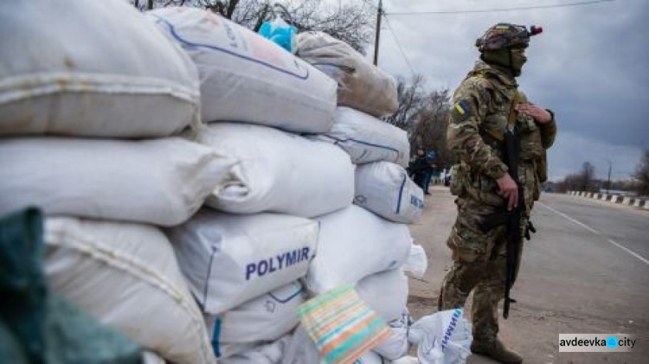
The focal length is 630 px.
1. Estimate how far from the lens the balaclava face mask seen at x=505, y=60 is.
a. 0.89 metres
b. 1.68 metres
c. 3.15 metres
c
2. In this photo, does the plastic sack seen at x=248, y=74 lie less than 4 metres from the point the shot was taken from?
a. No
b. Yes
b
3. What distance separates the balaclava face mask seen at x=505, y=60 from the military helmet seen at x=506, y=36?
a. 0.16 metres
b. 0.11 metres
b
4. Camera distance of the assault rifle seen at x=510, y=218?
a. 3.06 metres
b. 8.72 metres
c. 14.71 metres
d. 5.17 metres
a
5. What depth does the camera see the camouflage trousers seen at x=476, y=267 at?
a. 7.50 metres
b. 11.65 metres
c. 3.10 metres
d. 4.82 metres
c
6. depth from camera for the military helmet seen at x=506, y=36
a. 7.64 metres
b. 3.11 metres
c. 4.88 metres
b
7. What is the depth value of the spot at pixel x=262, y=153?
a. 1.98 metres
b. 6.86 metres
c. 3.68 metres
a
